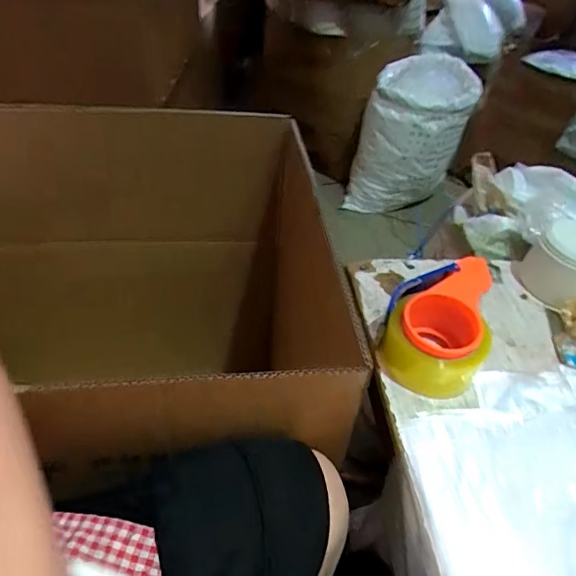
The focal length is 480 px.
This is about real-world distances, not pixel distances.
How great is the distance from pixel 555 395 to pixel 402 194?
1450 millimetres

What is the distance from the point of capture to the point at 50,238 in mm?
1053

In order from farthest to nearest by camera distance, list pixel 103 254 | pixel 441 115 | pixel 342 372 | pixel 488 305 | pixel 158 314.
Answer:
pixel 441 115
pixel 158 314
pixel 103 254
pixel 488 305
pixel 342 372

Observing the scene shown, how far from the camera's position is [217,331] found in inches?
48.76

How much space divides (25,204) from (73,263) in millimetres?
157

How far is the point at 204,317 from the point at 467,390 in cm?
80.7

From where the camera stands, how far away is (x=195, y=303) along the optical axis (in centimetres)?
116.2

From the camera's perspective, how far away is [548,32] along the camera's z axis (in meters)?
2.209

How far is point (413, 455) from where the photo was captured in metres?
0.441

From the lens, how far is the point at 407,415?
0.474 metres

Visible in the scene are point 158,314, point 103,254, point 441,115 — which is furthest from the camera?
point 441,115

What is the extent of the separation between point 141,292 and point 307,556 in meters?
0.839

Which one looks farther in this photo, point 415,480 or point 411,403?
point 411,403

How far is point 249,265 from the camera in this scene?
1.072 meters

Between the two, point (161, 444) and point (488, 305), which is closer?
point (161, 444)

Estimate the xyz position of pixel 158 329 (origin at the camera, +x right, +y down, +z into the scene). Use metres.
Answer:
(-0.333, 0.106, 1.224)

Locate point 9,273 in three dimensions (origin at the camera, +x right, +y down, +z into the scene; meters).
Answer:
(-0.641, -0.033, 1.099)

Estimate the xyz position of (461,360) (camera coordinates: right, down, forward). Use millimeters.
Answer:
(173, 72, 475)

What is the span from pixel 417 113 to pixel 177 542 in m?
1.561

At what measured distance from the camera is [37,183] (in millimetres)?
961

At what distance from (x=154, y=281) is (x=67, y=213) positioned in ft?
0.754

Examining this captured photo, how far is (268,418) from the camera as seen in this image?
440 mm

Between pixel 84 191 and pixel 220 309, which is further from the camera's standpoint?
pixel 220 309
